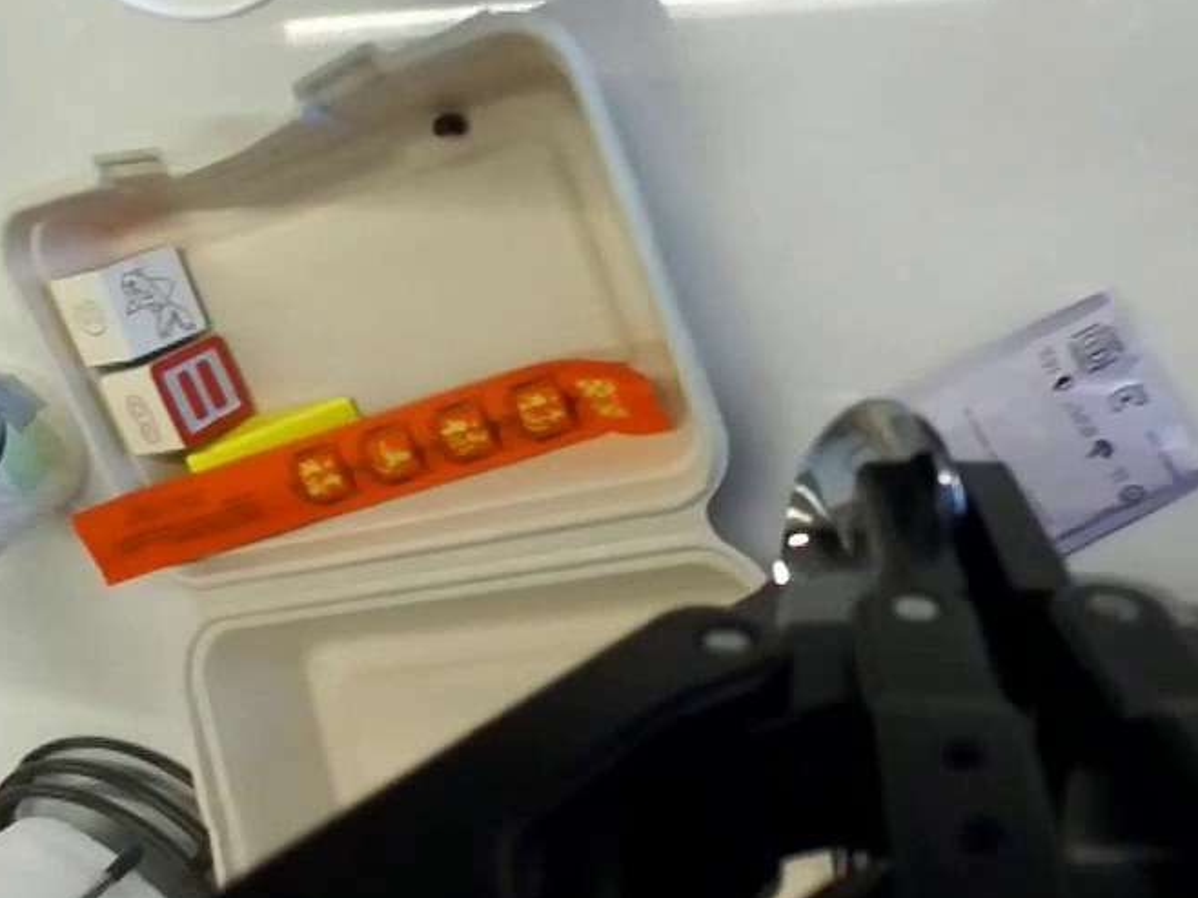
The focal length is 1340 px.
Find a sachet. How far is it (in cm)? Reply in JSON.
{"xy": [1078, 421], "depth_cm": 35.6}
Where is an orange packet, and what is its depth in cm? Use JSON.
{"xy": [388, 459], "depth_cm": 42.7}
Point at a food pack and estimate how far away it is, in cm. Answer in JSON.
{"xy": [465, 434], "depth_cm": 41.5}
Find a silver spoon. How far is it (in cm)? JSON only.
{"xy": [825, 494], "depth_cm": 17.6}
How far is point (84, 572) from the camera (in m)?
0.535
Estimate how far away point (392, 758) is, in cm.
49.1
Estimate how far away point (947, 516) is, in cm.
15.6
